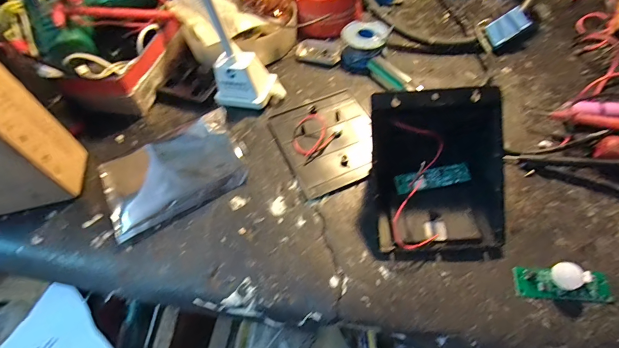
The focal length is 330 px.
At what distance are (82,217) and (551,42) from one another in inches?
20.73

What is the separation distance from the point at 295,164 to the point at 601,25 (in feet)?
1.283

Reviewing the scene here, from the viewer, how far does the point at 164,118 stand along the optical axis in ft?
1.194

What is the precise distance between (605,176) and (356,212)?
214 mm

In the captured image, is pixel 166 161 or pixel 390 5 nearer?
pixel 166 161

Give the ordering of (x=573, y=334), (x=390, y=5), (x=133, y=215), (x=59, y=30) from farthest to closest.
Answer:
(x=390, y=5) > (x=59, y=30) > (x=133, y=215) > (x=573, y=334)

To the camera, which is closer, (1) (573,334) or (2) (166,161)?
(1) (573,334)

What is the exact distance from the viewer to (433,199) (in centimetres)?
29.3

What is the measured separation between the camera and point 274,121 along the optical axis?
342 mm

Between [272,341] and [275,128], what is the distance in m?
0.200

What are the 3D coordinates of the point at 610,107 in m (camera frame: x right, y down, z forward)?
(0.269, -0.060, 0.296)

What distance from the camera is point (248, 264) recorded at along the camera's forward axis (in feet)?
0.867

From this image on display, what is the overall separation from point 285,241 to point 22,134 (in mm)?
224

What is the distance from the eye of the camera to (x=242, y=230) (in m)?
0.280

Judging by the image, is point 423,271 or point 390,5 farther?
point 390,5

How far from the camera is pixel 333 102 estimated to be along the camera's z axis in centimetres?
34.9

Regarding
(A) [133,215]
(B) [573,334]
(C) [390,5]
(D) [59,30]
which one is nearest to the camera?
(B) [573,334]

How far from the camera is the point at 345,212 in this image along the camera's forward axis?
0.280 m

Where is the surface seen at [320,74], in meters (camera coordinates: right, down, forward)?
(0.013, -0.114, 0.382)

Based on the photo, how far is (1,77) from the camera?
0.253 meters

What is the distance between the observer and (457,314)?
0.235m

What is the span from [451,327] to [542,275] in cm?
7.8

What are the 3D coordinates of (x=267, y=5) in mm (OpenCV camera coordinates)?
(-49, -197, 387)
